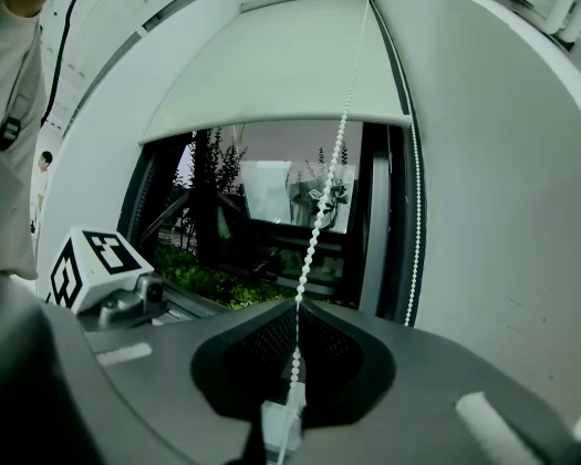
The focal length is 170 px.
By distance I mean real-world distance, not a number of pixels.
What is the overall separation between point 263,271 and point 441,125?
2.212 ft

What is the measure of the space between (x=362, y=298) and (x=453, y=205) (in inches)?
7.44

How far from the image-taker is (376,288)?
0.248m

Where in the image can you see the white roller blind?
[279,85]

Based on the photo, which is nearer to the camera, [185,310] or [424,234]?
[424,234]

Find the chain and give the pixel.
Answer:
(320,212)

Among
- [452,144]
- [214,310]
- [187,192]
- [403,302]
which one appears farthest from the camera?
[187,192]

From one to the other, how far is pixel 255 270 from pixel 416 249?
585 mm

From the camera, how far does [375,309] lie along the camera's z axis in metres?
0.243

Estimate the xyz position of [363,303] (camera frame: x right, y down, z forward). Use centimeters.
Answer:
(11.8, 11.9, 25.0)

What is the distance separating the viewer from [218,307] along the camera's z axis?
1.118 feet

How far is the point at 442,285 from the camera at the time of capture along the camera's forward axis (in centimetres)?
15.2

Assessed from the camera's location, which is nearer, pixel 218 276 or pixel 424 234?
pixel 424 234

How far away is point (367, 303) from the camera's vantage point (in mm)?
248

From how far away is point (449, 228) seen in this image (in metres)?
0.150

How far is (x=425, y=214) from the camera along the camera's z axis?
0.204m

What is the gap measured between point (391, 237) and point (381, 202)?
0.063 metres

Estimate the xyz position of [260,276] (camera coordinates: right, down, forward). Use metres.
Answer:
(-0.121, 0.177, 0.668)

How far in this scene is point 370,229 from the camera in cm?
26.1
